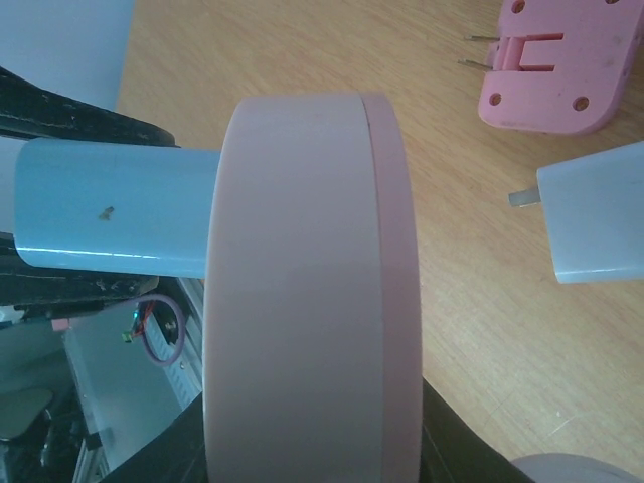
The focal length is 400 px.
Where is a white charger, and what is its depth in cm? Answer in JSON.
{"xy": [591, 195], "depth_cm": 14.9}
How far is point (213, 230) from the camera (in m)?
0.060
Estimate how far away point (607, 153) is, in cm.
14.7
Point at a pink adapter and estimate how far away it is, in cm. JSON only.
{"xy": [557, 65], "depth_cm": 16.4}
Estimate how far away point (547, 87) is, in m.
0.168
